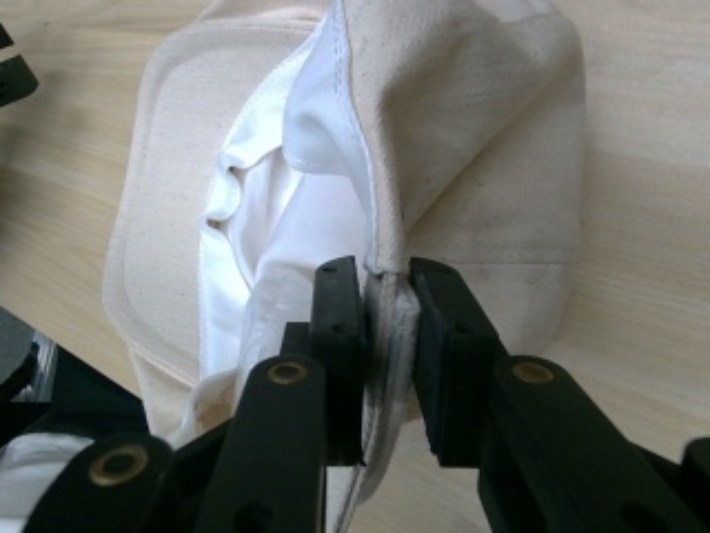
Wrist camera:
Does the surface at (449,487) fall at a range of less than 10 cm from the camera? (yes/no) No.
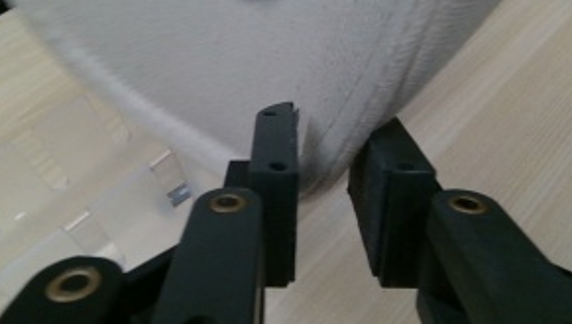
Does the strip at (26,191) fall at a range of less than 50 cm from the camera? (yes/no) Yes.
